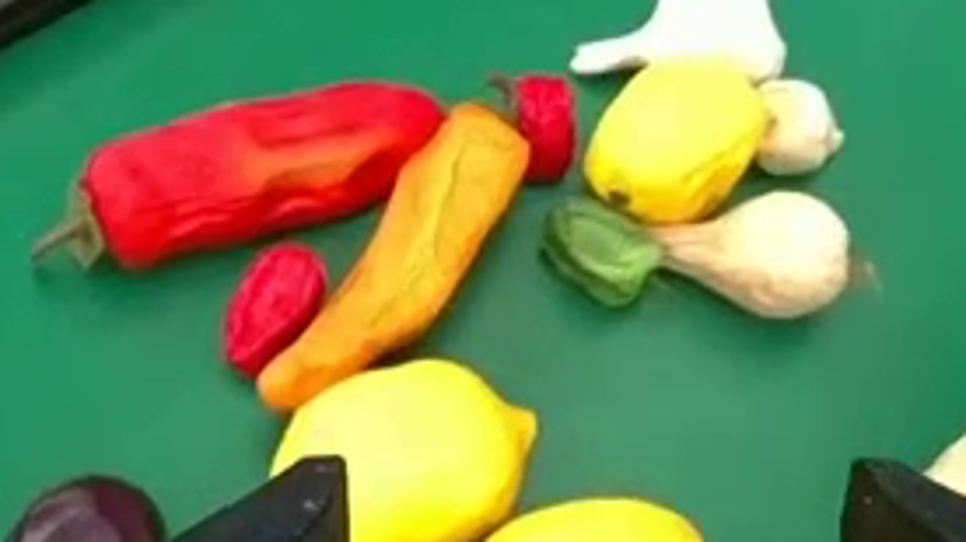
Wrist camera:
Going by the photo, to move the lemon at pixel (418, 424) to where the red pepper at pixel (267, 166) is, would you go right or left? left
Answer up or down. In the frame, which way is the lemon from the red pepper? down
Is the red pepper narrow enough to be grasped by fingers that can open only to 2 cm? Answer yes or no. no
